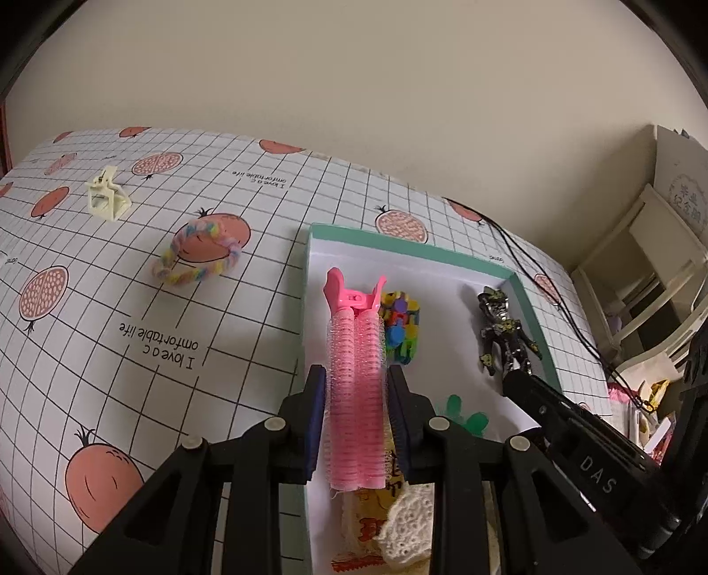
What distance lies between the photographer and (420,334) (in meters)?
0.212

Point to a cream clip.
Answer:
[106, 199]

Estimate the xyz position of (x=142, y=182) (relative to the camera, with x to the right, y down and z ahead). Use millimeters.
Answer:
(-245, -142, 221)

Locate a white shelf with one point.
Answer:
(642,274)

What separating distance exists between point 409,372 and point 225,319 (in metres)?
0.135

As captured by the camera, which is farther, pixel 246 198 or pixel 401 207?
pixel 401 207

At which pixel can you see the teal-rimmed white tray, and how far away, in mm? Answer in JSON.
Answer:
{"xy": [412, 248], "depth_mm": 238}

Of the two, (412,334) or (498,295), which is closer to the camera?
(412,334)

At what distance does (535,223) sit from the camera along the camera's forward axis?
42.4 centimetres

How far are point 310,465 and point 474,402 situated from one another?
0.167 m

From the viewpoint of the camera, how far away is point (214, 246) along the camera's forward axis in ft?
0.670

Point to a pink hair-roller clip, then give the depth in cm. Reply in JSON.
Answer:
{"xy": [354, 336], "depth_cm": 12.3}

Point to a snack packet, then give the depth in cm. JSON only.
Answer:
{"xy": [363, 522], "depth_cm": 10.2}

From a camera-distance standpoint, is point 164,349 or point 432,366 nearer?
point 164,349

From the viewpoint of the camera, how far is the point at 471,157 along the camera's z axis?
14.20 inches

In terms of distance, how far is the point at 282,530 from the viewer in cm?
10.9

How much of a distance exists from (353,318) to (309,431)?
0.204 feet

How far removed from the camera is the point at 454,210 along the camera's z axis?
0.368 metres

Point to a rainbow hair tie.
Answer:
(199, 257)

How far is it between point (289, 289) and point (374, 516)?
0.164 metres

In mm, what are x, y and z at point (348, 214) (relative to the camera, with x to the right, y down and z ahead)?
(-4, -97, 281)

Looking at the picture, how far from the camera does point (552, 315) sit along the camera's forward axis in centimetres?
30.9

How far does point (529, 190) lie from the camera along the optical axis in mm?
379
